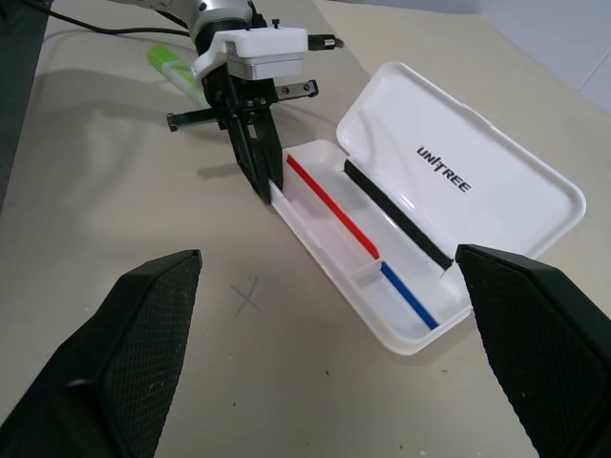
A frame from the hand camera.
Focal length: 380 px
<question>Edge to edge, how wide is the lid at (468,185)?</question>
<answer>93 millimetres</answer>
<question>I need to know which of the lid at (468,185) and the lime-green marker is farther from the camera.</question>
<answer>The lime-green marker</answer>
<question>Please estimate the real-world length of the lid at (468,185), taking its longest visible dimension.</question>
<answer>190 millimetres</answer>
